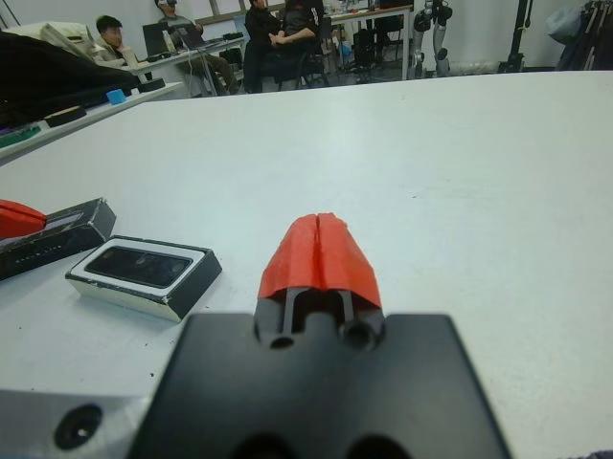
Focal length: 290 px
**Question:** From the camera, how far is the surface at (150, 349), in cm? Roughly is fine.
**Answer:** I'd say 17 cm.

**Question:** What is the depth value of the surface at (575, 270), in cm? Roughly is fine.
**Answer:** The surface at (575, 270) sits about 16 cm away.

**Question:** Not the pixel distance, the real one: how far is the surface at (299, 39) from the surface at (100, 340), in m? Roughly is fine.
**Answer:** Estimated: 3.21 m.

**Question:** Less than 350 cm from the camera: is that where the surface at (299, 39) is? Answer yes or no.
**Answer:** yes

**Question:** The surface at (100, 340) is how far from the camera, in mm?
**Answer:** The surface at (100, 340) sits about 182 mm away.

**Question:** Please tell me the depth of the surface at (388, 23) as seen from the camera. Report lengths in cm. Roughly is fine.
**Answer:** About 334 cm from the camera.

